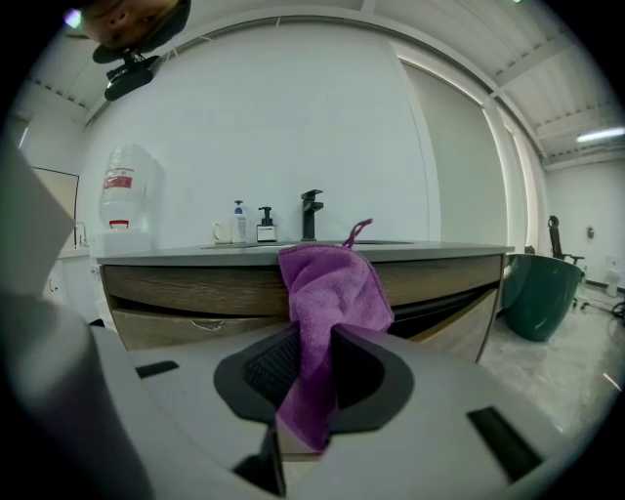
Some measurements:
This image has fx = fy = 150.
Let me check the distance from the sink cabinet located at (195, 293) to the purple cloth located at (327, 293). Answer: 14.5 cm
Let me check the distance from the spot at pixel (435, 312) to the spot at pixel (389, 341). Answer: 17.5 cm
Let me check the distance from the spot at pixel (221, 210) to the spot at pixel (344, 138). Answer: 64.7 cm
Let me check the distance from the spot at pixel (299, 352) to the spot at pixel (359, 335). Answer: 4.5 cm
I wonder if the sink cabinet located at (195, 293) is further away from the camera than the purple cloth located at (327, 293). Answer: Yep
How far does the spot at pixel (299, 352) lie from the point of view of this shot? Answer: 9.1 cm
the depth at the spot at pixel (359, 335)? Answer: 7.8 cm
